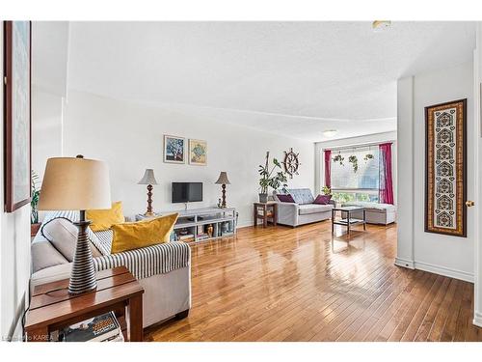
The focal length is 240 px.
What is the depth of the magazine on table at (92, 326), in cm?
118.3
